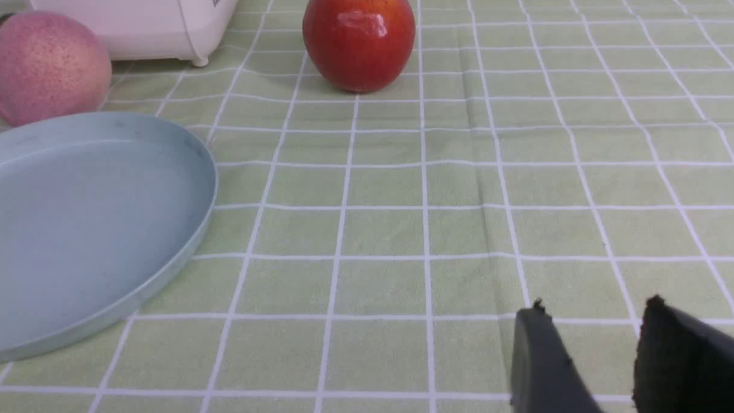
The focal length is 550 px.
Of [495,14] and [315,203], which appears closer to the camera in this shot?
[315,203]

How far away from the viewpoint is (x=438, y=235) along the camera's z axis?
30.2cm

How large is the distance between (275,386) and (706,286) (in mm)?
211

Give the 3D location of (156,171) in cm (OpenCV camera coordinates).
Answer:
(-13.2, -2.2, 35.1)

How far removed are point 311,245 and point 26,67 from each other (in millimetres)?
218

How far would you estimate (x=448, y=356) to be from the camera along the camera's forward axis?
9.64 inches

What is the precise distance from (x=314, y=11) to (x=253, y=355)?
9.66 inches

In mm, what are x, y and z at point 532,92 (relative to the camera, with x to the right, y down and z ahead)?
(123, -85, 410)

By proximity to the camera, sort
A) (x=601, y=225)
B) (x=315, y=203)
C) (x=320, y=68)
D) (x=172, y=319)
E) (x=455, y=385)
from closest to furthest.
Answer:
1. (x=455, y=385)
2. (x=172, y=319)
3. (x=601, y=225)
4. (x=315, y=203)
5. (x=320, y=68)

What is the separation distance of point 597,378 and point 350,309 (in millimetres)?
114

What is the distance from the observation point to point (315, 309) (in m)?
0.27

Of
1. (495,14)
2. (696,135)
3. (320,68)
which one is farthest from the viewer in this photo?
(495,14)

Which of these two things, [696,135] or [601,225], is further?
[696,135]

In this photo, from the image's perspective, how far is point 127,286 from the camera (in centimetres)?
28.1

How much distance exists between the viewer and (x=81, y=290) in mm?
282

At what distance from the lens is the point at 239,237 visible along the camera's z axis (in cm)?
30.8

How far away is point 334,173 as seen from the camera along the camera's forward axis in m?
0.35

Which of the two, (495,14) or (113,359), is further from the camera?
(495,14)

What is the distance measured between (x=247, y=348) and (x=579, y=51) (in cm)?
36.1

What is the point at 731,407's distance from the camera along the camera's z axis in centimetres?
7.7

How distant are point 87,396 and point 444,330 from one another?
159mm

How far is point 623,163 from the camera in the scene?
0.34 metres

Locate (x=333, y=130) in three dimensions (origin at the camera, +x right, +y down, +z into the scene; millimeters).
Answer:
(-24, -53, 385)
